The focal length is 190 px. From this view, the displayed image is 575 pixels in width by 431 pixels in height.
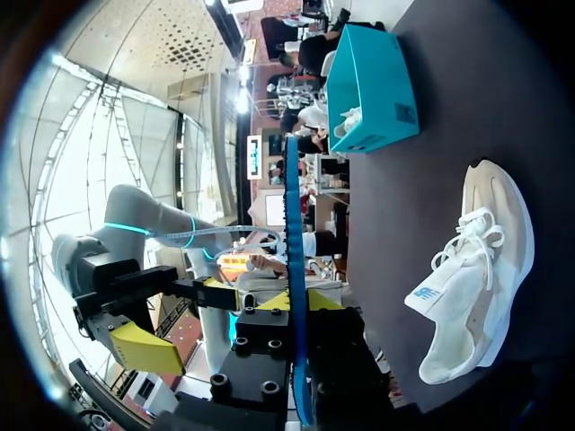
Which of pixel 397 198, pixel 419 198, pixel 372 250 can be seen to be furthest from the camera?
pixel 372 250

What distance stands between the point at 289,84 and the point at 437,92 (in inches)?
188.81

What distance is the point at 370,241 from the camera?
67.0cm

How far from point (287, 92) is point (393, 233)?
479.0 centimetres

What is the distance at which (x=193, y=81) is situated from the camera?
13.217 feet

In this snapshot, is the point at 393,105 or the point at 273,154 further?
the point at 273,154

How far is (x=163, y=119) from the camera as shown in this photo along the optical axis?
392.7 centimetres

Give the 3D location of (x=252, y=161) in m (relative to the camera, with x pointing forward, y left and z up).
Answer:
(6.289, 1.709, 2.107)

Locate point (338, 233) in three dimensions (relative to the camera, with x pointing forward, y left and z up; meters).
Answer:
(2.681, -0.542, -0.187)

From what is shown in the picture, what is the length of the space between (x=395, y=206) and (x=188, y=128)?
6.636m

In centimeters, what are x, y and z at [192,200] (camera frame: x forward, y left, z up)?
(557.5, 360.4, 67.7)

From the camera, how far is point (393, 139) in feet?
1.338

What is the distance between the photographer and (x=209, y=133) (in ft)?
17.489

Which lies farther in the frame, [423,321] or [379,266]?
[379,266]

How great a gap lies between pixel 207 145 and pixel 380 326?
6729 mm

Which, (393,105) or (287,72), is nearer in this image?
(393,105)

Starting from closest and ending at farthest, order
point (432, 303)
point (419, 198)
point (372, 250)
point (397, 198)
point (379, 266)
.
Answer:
point (432, 303) < point (419, 198) < point (397, 198) < point (379, 266) < point (372, 250)

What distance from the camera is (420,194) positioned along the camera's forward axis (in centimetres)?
35.2

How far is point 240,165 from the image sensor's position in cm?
644.8

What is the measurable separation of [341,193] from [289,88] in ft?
10.357

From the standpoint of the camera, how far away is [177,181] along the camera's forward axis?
15.817ft

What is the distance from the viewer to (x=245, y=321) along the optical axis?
7.4 cm

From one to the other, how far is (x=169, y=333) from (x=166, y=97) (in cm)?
645.5
